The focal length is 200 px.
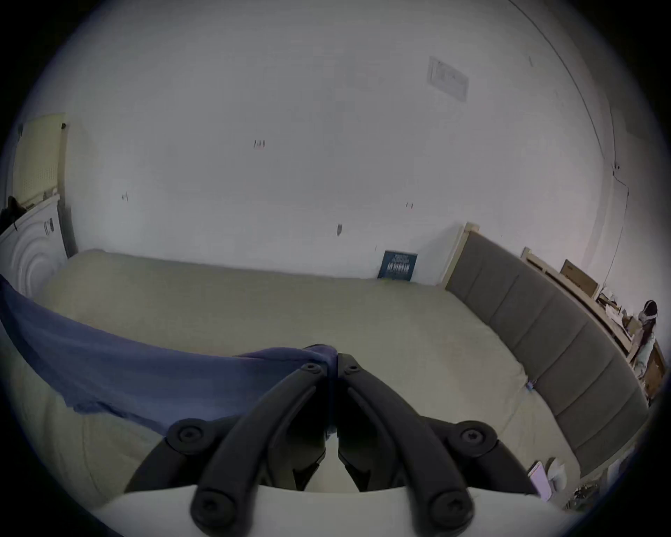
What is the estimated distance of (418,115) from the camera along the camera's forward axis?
575 mm

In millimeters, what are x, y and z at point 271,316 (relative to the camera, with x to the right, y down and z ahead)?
(-178, 133, 520)

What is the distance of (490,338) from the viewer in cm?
52.6

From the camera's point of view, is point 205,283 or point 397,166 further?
point 397,166

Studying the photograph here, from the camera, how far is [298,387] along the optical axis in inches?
2.91

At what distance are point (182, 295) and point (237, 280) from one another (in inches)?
7.88

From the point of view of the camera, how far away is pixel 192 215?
612 mm

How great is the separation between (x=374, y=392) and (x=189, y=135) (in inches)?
33.39

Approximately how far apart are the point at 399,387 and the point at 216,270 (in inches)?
27.70

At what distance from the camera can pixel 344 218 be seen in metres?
0.742

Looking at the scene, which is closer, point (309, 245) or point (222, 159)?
point (222, 159)

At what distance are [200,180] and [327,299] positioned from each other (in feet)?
2.060

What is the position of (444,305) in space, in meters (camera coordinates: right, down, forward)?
(0.448, 0.149, 0.732)

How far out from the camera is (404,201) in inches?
29.42

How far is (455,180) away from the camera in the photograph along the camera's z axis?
728 mm

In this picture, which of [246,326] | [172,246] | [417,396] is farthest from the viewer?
[172,246]

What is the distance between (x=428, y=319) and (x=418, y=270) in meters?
0.347

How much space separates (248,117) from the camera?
0.497m

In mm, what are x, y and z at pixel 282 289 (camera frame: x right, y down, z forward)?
(-176, 69, 645)

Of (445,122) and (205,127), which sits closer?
(205,127)

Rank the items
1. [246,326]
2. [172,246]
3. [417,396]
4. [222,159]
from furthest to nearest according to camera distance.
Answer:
[172,246] > [222,159] > [246,326] > [417,396]

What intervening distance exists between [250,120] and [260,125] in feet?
0.142

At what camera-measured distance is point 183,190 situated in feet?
1.839
